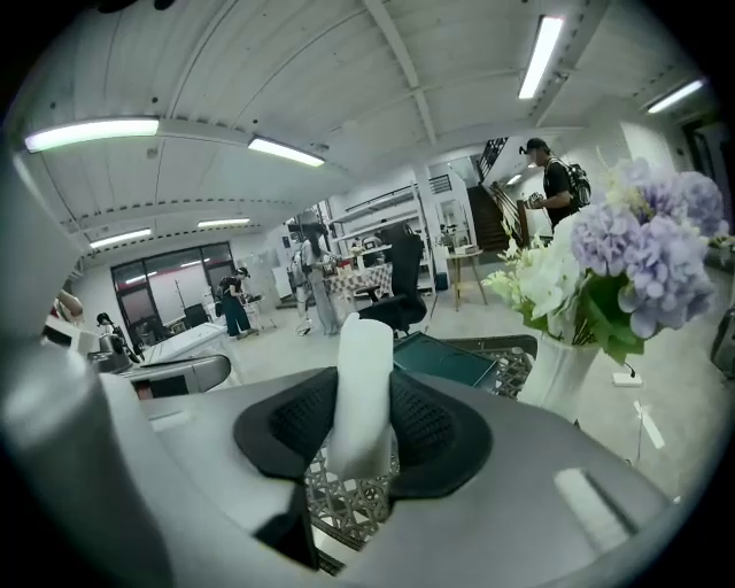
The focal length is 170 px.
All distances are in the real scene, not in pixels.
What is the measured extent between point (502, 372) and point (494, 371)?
0.339 feet

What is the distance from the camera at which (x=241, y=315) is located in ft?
11.238

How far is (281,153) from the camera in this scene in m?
1.745

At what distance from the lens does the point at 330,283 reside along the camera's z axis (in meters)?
2.335

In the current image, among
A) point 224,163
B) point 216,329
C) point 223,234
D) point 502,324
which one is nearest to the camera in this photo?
point 216,329

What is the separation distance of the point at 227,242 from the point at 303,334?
4.280m

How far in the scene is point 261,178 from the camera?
2652 mm

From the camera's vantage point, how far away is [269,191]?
3.234 m

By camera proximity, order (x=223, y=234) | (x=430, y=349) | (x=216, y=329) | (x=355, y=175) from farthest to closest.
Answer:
(x=223, y=234)
(x=355, y=175)
(x=216, y=329)
(x=430, y=349)

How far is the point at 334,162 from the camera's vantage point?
9.813ft

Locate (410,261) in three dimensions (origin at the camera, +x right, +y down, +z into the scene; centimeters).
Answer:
(34.5, -20.3, 131.7)

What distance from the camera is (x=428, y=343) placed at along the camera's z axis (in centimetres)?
44.8

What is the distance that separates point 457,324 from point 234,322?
14.012 ft

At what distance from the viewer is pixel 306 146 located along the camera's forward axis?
87.27 inches

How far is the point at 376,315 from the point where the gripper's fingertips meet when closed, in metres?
1.321

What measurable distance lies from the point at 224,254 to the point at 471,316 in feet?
20.630

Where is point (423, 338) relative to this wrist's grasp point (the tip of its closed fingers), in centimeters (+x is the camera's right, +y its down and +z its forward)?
(17.4, 9.7, 37.6)

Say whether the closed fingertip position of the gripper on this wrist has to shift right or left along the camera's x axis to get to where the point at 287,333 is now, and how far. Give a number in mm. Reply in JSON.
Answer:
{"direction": "left", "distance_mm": 1442}

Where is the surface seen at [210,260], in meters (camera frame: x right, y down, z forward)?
(-4.619, -0.805, 4.095)

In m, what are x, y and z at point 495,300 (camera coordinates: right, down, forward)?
(1.796, 0.182, 2.077)

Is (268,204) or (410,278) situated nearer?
(410,278)

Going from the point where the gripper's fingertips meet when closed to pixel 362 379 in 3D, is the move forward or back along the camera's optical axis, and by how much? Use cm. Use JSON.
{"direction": "back", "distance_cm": 2.2}

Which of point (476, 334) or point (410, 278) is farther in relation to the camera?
point (476, 334)

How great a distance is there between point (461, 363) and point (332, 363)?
166.6 centimetres

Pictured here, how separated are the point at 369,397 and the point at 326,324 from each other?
250.4 centimetres

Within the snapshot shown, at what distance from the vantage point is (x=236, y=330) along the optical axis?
3.308m

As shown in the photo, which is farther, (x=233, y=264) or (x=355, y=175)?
(x=233, y=264)
